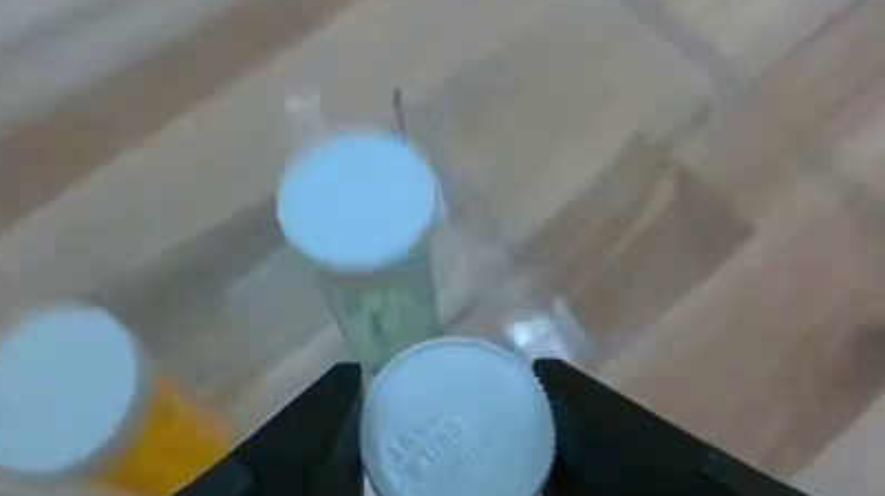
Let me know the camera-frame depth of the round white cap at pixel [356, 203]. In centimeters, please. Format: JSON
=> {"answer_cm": 11.5}
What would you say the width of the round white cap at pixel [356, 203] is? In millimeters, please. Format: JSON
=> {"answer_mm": 26}
